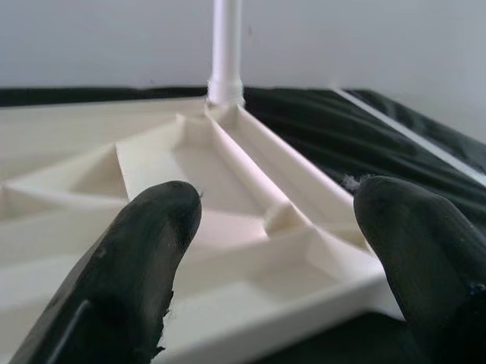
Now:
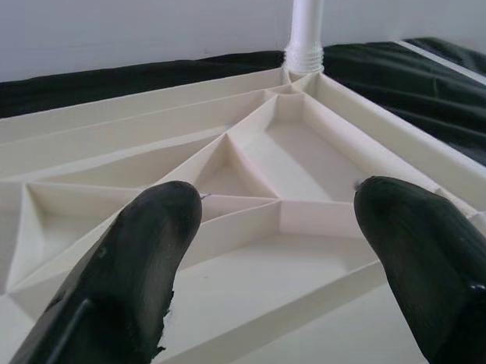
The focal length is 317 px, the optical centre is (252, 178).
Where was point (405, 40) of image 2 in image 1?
[344, 90]
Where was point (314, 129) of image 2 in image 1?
[218, 153]
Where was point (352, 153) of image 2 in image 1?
[240, 175]
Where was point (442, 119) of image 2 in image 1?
[344, 155]
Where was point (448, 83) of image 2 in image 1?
[363, 126]
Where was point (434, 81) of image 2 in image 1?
[350, 123]
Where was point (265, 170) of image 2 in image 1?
[153, 184]
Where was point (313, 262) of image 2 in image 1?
hidden
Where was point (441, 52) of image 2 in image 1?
[371, 102]
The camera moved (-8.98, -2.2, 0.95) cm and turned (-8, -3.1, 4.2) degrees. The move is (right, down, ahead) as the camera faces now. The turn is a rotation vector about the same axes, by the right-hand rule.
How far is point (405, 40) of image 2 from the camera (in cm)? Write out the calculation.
Match in image 1: (344, 90)
Lens distortion: small
Corrected for the turn = (344, 90) rotated by (8, 3.1, -4.2) degrees = (359, 30)
Parallax in x = 359 - 405 = -46 px
Pixels from centre = 359 - 252 = 107 px
Depth = (focal length × move right - pixels from centre × move ahead) / parallax = (317 × (-8.98) - 107 × 0.95) / (-46) = (-2846.66 - 101.65) / (-46) = -2948.31 / (-46) = 64.1 cm
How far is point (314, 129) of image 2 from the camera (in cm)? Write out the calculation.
Match in image 1: (218, 153)
Lens distortion: small
Corrected for the turn = (218, 153) rotated by (8, 3.1, -4.2) degrees = (231, 110)
Parallax in x = 231 - 314 = -83 px
Pixels from centre = 231 - 252 = -21 px
Depth = (focal length × move right - pixels from centre × move ahead) / parallax = (317 × (-8.98) - (-21) × 0.95) / (-83) = (-2846.66 - (-19.95)) / (-83) = -2826.71 / (-83) = 34.1 cm
